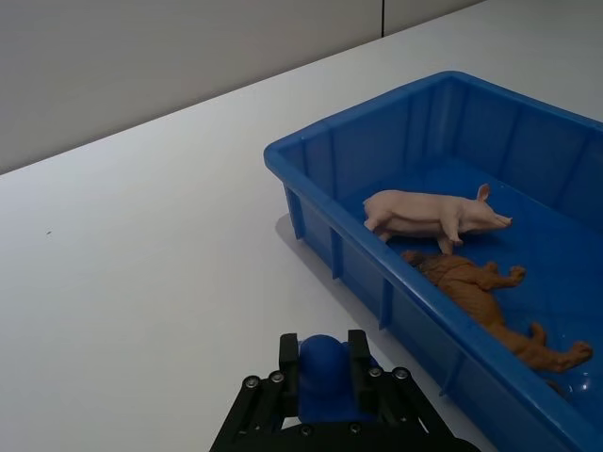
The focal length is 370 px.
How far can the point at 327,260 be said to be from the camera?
0.796 feet

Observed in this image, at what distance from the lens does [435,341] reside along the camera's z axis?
16.2 cm

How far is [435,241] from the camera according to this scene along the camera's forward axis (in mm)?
249

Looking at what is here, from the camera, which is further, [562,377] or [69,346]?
[69,346]

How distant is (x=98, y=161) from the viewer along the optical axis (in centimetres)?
37.3

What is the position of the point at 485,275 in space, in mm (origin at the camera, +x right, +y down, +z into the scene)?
(93, 28, 188)

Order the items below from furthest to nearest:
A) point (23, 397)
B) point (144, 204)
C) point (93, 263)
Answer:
point (144, 204)
point (93, 263)
point (23, 397)

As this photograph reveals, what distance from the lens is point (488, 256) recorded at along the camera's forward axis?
0.237 meters

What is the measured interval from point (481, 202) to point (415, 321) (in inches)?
4.20

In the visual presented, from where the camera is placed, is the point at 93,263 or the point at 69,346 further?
the point at 93,263

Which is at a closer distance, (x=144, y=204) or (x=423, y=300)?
(x=423, y=300)

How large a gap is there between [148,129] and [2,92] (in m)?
0.130

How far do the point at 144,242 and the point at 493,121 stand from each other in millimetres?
276

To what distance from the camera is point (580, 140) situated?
0.224 meters

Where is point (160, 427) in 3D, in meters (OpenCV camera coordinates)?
(-0.072, 0.106, 0.187)

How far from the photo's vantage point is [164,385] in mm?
203

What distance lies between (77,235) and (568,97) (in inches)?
19.08

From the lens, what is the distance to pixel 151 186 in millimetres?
335

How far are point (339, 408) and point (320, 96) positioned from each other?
35.2cm

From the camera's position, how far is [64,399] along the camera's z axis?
0.660 feet

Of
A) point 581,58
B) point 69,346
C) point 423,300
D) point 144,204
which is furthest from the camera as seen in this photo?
point 581,58

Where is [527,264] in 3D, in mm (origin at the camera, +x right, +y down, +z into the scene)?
(140, 27, 230)

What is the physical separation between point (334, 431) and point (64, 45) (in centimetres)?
41.6
